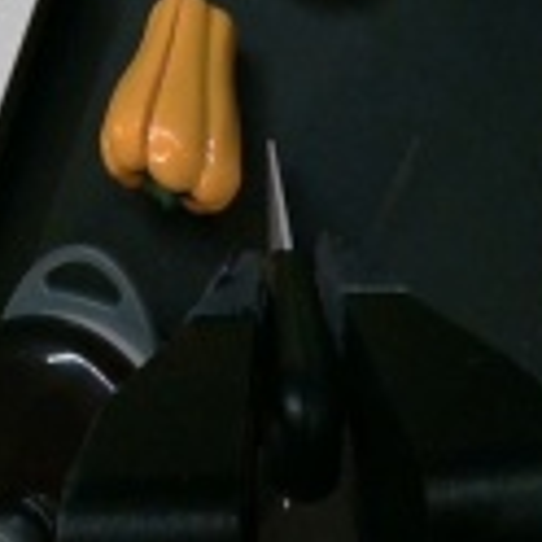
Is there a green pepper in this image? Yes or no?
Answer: no
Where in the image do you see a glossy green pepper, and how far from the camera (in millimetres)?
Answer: I can't see the glossy green pepper here.
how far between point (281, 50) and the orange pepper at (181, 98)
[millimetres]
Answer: In the real scene, point (281, 50) and the orange pepper at (181, 98) are separated by 50 mm, point to point.
